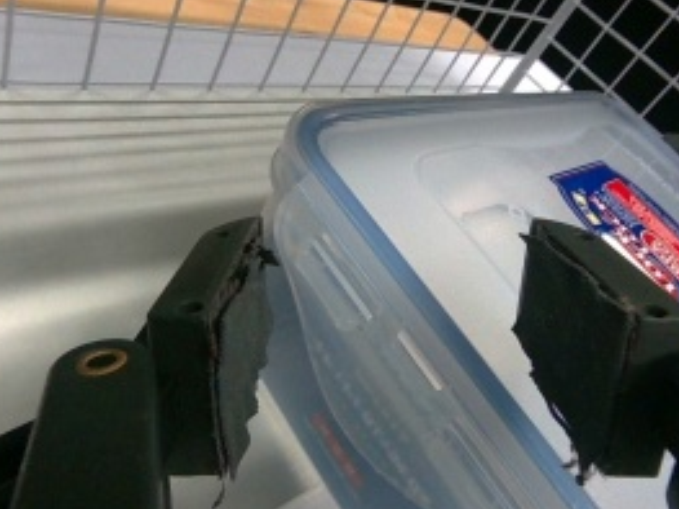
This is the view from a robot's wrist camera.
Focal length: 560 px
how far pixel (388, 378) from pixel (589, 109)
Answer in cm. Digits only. 16.4
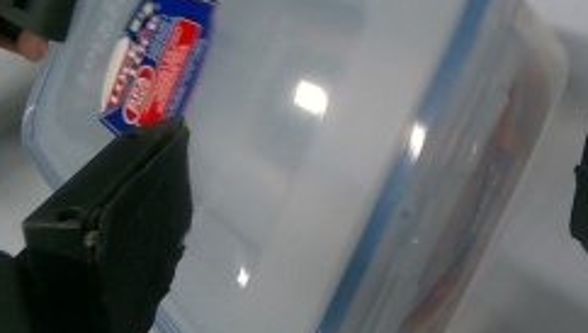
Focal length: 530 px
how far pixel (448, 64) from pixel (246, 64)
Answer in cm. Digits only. 6.6
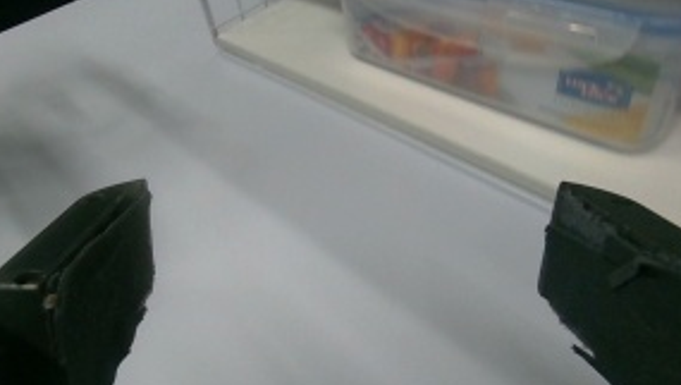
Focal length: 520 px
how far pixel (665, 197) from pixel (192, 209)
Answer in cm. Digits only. 21.8
